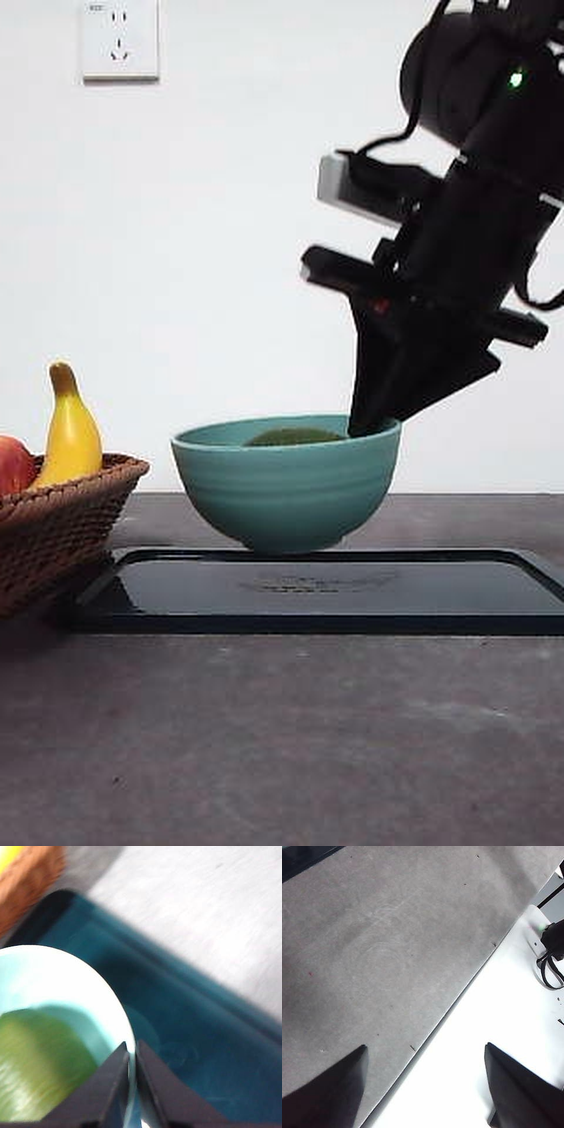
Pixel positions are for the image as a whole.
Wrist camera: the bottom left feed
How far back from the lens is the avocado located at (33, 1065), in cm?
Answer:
12.3 cm
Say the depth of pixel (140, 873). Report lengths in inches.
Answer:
9.4 in
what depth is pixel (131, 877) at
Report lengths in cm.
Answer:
23.9 cm
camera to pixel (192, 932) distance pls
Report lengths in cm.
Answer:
21.9 cm
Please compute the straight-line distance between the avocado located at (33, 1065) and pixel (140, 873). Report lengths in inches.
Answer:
7.4 in
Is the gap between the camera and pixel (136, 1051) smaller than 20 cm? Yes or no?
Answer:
yes
